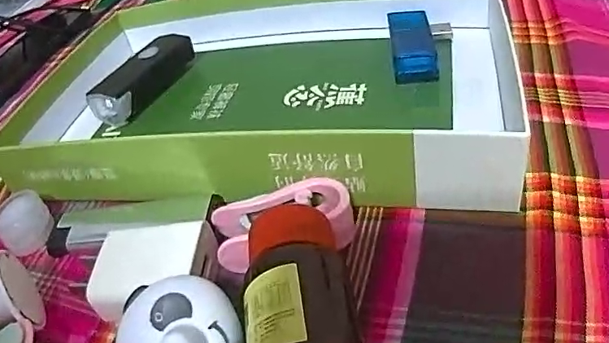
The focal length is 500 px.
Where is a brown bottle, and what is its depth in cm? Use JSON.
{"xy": [300, 313], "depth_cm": 12.2}
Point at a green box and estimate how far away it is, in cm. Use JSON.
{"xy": [46, 147], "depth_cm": 19.3}
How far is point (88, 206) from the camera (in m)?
0.214
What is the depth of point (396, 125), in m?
0.210
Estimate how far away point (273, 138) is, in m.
0.164
